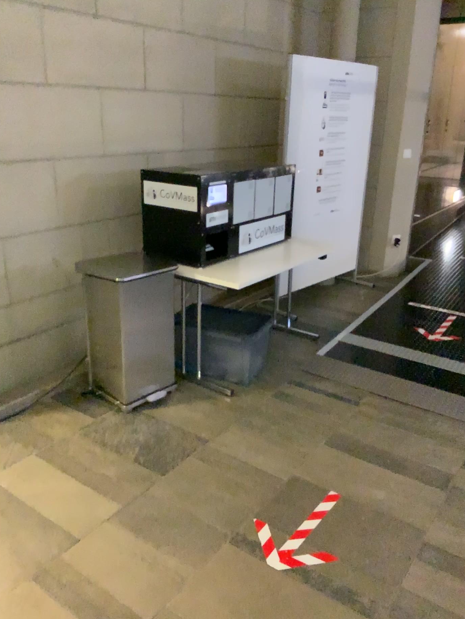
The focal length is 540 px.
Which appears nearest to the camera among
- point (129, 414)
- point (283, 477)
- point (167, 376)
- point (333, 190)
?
point (283, 477)

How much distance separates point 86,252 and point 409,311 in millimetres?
2504

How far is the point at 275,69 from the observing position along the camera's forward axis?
4.67 metres

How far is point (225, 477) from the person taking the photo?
2420 millimetres

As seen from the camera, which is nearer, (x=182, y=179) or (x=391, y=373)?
(x=182, y=179)

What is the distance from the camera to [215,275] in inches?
115

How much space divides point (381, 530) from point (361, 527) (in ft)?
0.25

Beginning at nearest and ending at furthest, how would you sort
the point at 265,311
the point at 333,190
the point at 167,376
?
the point at 167,376
the point at 265,311
the point at 333,190

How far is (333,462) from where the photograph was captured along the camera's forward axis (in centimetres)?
254

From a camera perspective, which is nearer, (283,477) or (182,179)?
(283,477)

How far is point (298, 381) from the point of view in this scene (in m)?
3.32

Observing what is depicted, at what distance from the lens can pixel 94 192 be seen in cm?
338

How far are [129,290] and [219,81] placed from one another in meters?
2.24

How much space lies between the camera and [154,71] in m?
3.56

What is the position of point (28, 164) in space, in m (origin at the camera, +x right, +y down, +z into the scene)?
(-1.12, -0.79, 2.94)

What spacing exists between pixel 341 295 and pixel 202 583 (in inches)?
128

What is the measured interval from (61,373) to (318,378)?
161 cm

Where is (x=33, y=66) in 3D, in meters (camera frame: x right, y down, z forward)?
(-1.05, -1.28, 2.83)

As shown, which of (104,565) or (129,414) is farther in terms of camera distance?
(129,414)

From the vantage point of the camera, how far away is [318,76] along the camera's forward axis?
13.6 ft

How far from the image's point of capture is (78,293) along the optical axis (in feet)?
11.2

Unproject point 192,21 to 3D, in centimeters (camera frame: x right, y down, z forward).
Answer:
(-28, -203, 377)

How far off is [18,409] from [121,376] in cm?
59
